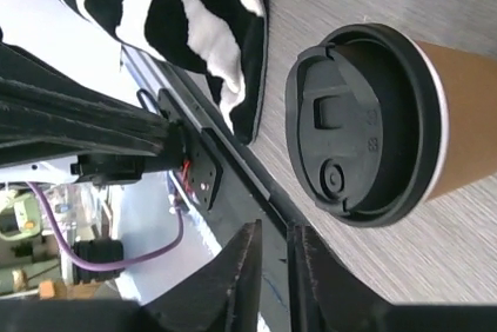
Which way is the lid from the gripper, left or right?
For the lid, it's right.
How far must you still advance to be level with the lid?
The lid: 2.0 in.
